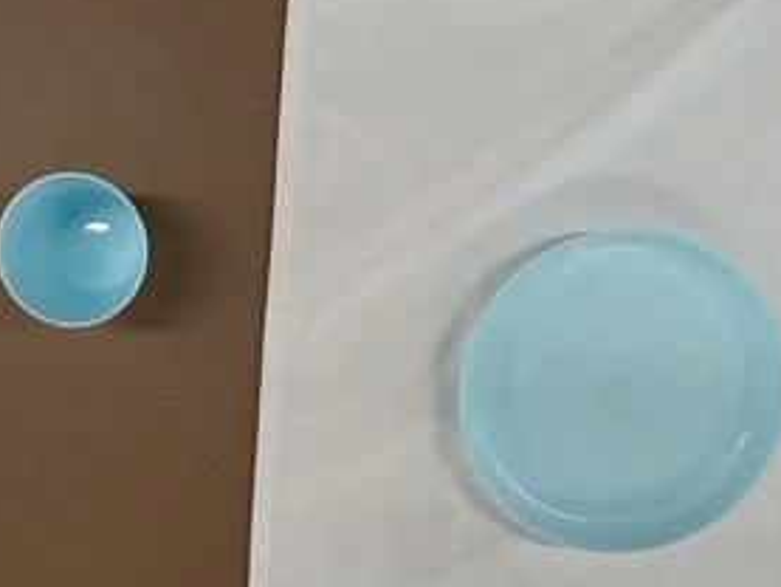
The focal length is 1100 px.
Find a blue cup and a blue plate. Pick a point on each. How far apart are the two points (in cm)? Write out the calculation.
Blue cup: pixel (71, 244), depth ≈ 62.5 cm
Blue plate: pixel (624, 388), depth ≈ 62.6 cm
Offset in the image plane ≈ 32.7 cm
Depth offset = 62.6 - 62.5 = 0.1 cm
Straight-line distance = √(offset in the image plane² + depth offset²) = √(32.7² + 0.1²) = 32.7 cm
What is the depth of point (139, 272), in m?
0.597
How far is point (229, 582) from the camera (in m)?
0.658
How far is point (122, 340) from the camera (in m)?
0.637
